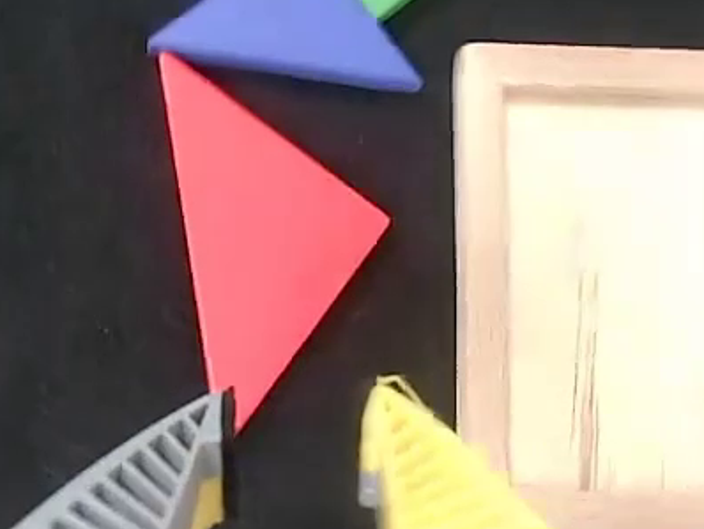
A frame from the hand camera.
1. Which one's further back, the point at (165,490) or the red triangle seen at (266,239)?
The more distant is the red triangle seen at (266,239).
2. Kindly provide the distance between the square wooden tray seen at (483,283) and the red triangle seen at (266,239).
Just about 5.5 centimeters.
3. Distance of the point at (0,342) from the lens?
It's 18.1 centimeters away.
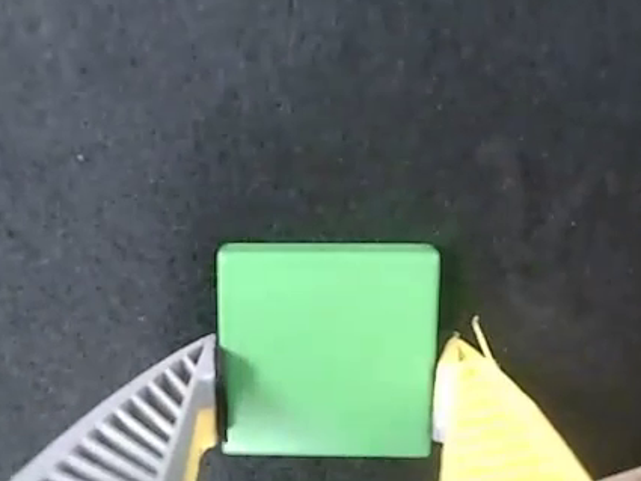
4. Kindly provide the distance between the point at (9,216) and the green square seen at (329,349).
Just about 5.3 centimeters.
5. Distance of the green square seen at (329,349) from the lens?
It's 10.7 centimeters away.
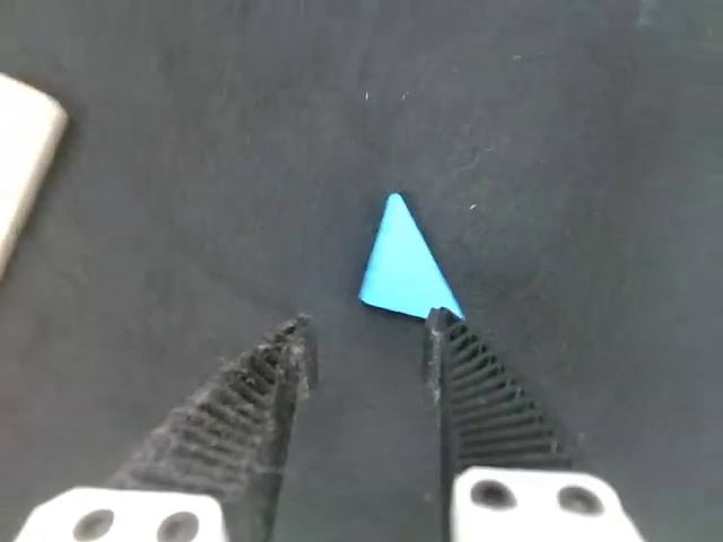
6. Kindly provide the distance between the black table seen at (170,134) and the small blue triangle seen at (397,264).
Just about 7.5 centimeters.
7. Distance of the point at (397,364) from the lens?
It's 17.1 centimeters away.
